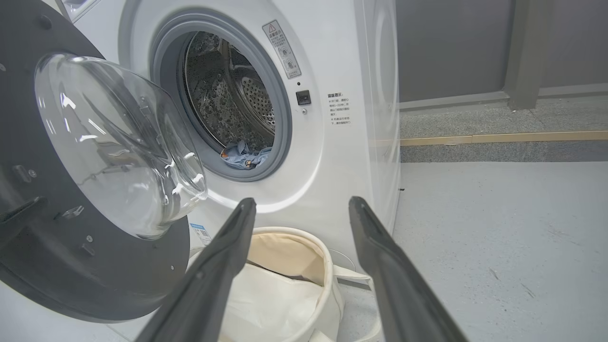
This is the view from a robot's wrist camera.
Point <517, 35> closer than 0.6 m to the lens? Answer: No
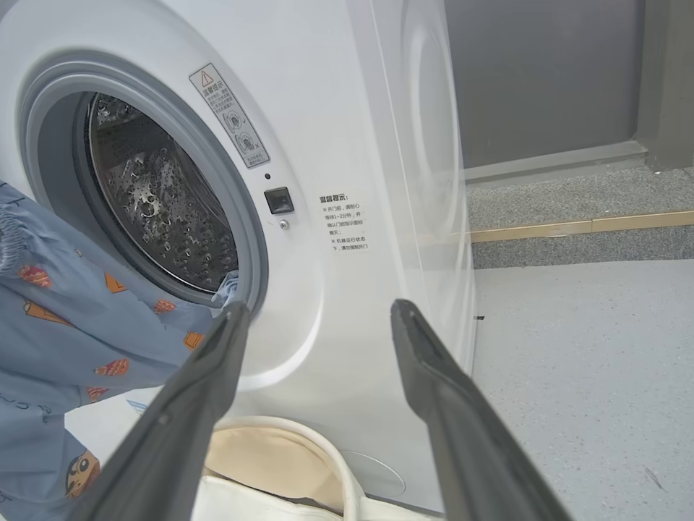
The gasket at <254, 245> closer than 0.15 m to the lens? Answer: No
